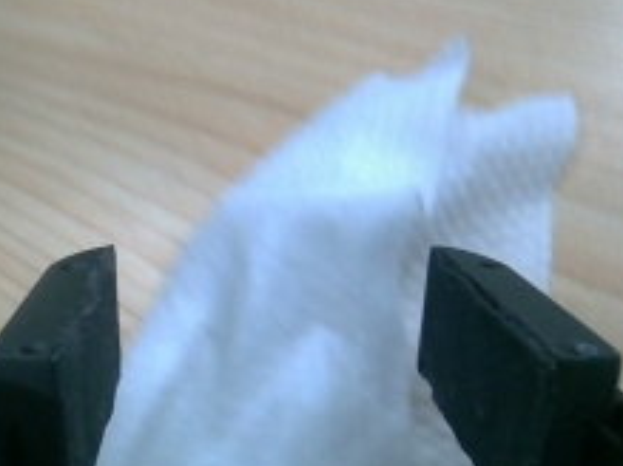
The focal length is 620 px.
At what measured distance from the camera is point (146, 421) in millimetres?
122

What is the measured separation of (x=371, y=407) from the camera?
122 millimetres

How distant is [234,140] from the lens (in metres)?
0.160

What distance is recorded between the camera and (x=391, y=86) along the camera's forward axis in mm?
167

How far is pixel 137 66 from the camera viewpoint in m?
0.177

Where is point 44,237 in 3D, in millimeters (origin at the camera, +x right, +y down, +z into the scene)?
(-67, 1, 147)

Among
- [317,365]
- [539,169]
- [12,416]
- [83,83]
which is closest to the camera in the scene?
[12,416]

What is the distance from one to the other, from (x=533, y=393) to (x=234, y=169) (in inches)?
3.91

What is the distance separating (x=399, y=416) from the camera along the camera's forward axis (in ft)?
0.398

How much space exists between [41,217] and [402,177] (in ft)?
0.297

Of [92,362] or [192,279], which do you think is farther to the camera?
[192,279]

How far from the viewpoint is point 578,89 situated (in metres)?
0.162

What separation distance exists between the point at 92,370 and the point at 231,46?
12.3cm

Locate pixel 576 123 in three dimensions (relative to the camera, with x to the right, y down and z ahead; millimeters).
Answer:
(61, -26, 157)

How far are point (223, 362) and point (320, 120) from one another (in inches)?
2.69

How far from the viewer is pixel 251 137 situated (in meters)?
0.160

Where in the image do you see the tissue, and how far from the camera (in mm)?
(331, 385), 125 mm

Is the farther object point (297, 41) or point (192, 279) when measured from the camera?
point (297, 41)
